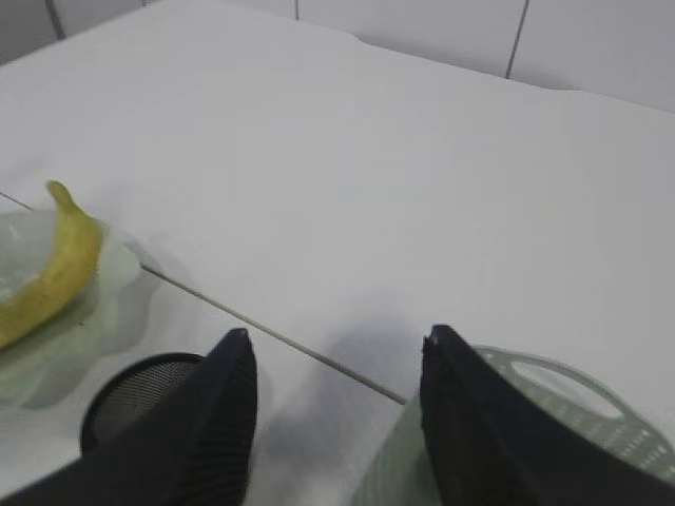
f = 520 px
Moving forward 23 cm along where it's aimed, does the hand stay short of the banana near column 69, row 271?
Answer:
yes
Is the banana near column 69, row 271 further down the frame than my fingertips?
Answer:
No.
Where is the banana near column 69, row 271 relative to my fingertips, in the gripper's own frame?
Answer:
In the tool frame, the offset from the fingertips to the banana near column 69, row 271 is 218 mm to the left, 137 mm down and 291 mm forward.
